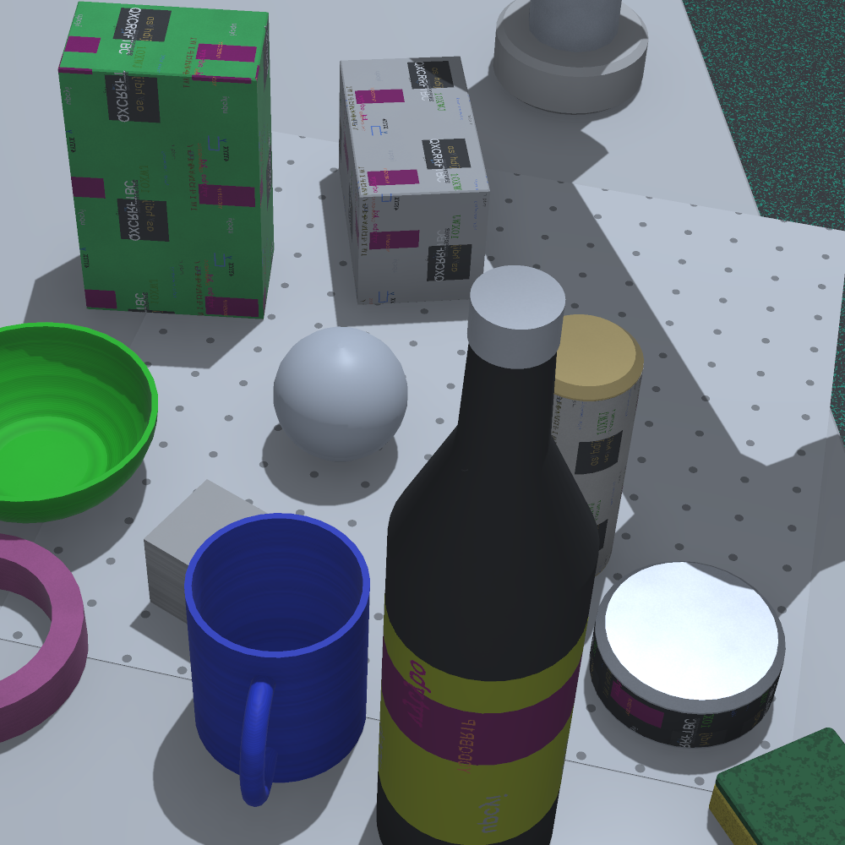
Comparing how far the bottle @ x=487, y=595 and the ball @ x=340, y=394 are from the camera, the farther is the ball.
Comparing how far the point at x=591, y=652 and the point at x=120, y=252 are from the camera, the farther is the point at x=120, y=252.
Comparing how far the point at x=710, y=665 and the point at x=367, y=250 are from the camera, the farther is the point at x=367, y=250.
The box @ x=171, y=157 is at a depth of 942 mm.
